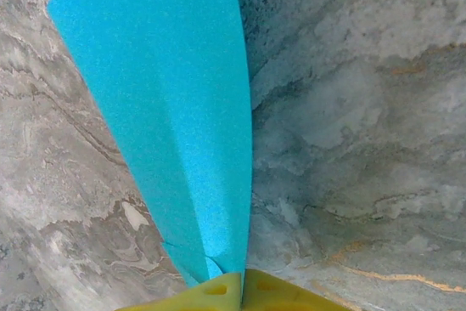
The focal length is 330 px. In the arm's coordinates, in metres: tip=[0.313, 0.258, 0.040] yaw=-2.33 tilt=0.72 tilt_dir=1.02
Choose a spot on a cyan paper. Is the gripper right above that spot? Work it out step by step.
Cyan paper: at (177, 103)
Spot straight below the gripper: (287, 241)
Offset right in the image ≈ -0.041 m
Offset up in the image ≈ 0.039 m
Image right, in the arm's axes = (cos(yaw), sin(yaw)) = (cos(-2.33), sin(-2.33)) = (-0.688, -0.725)
Image up, in the arm's axes = (-sin(yaw), cos(yaw)) = (0.725, -0.688)
Move = offset right · image right + offset up · image up = -0.041 · (-0.688, -0.725) + 0.039 · (0.725, -0.688) = (0.056, 0.003) m
Target = tip + move = (0.313, 0.258) + (0.056, 0.003) = (0.369, 0.261) m
Length of the move = √(0.056² + 0.003²) = 0.056 m
Lined up (within 0.02 m)? 0.056 ≥ 0.02, so no
